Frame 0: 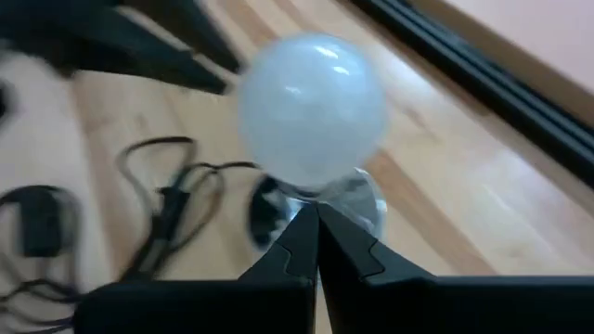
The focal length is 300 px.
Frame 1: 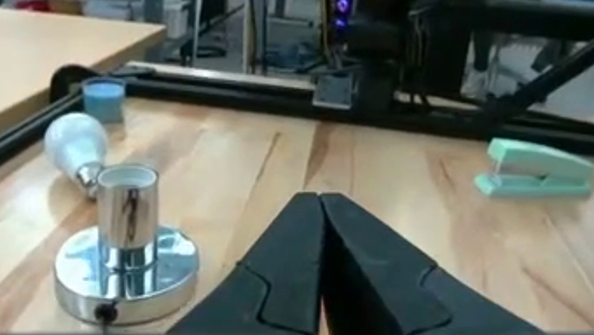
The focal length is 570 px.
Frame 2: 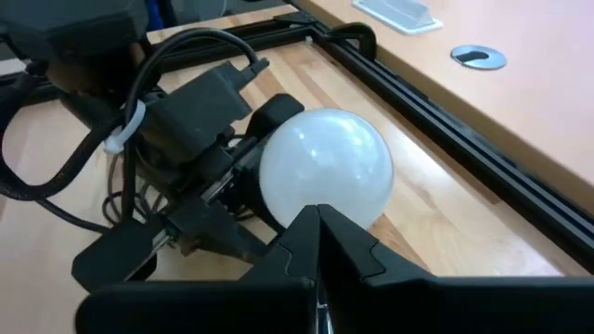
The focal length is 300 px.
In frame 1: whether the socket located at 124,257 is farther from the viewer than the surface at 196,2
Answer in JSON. {"estimate": false}
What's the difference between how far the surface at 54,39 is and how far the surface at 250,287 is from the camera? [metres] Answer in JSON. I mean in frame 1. {"estimate_m": 0.931}
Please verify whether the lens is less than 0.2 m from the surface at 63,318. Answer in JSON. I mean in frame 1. {"estimate": false}
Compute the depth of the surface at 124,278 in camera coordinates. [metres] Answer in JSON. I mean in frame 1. {"estimate_m": 0.360}
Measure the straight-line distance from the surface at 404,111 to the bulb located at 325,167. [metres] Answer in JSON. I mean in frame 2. {"estimate_m": 0.260}
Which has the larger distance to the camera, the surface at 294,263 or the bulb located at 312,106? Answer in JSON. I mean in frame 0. {"estimate": "bulb located at 312,106"}
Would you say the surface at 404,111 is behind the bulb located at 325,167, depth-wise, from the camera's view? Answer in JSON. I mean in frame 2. {"estimate": true}
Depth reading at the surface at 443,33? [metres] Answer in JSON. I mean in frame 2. {"estimate_m": 0.504}
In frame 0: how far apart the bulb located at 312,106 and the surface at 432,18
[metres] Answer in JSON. {"estimate_m": 0.335}
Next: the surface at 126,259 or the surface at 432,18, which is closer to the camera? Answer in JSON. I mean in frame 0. {"estimate": "surface at 126,259"}
